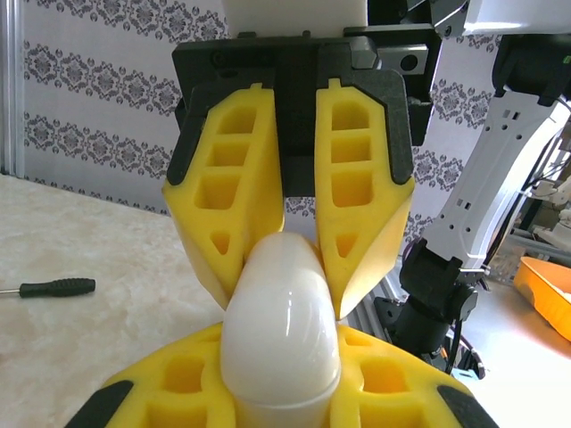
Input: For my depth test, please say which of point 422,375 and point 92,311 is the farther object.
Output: point 92,311
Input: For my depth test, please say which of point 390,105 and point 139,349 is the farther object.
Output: point 139,349
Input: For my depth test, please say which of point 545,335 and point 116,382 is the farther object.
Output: point 545,335
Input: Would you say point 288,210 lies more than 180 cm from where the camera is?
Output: no
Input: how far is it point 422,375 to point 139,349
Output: approximately 36.1 cm
